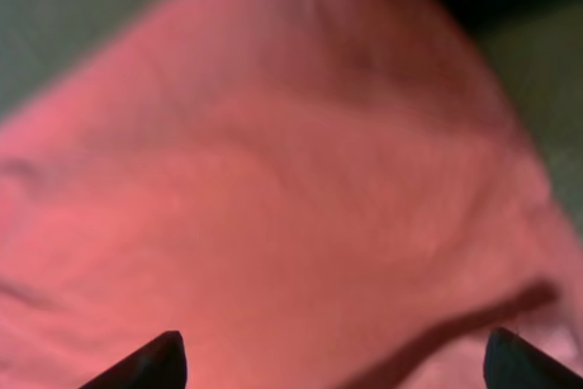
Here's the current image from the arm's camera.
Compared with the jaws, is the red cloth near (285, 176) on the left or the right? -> left
